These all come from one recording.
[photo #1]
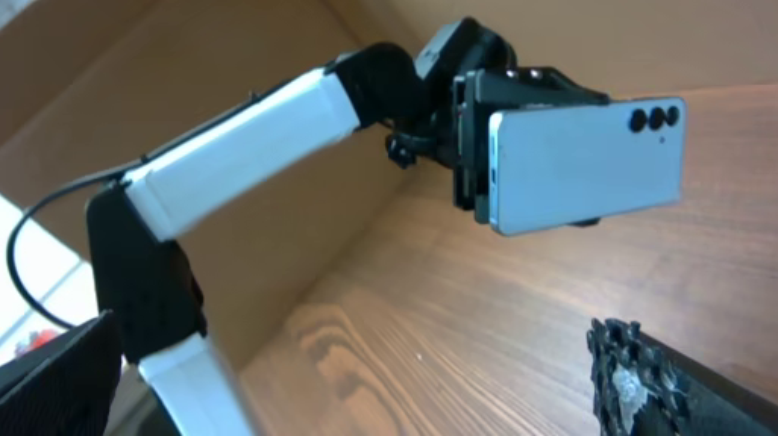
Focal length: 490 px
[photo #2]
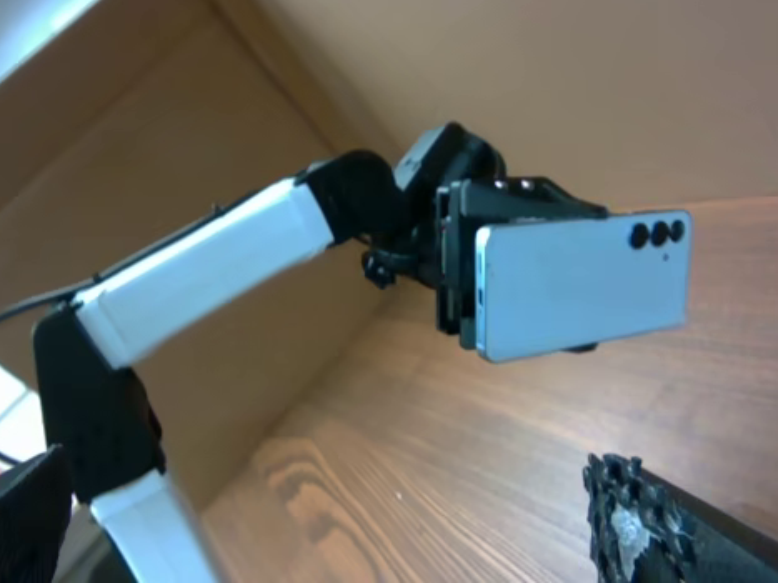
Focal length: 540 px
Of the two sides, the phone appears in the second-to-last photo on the right.
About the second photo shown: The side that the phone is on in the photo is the right.
